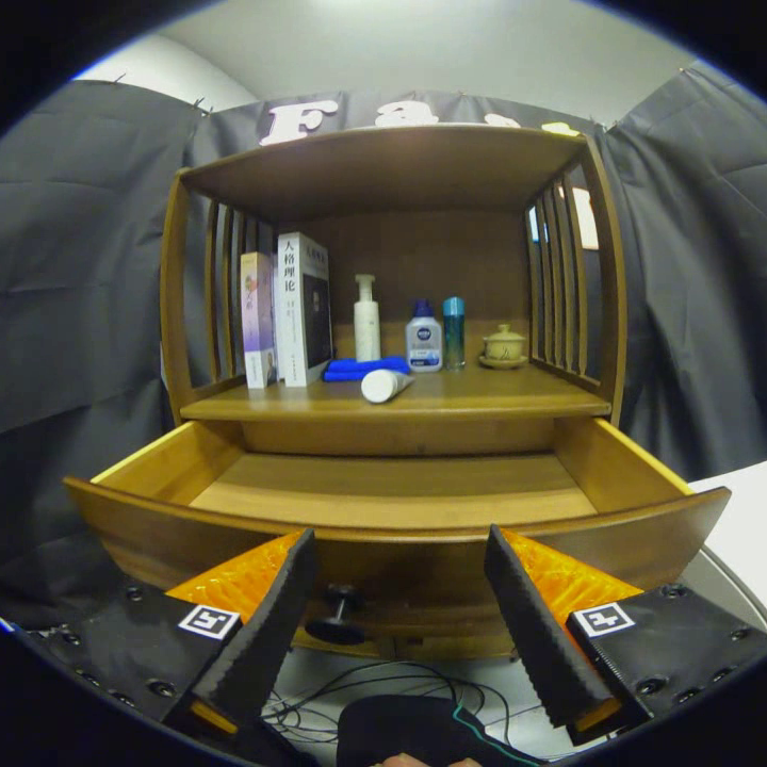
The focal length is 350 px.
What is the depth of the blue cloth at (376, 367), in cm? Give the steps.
Real span ≈ 12.9 cm
Endpoints: (323, 371), (408, 366)
Apparent span = √((408 − 323)² + (371 − 366)²) = 85 px
Distance from the camera = focal length × real span ÷ apparent span = 350 × 12.9 ÷ 85 = 53.1 cm
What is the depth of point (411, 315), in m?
0.65
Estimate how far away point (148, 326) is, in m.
0.72
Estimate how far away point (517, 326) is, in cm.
63.9
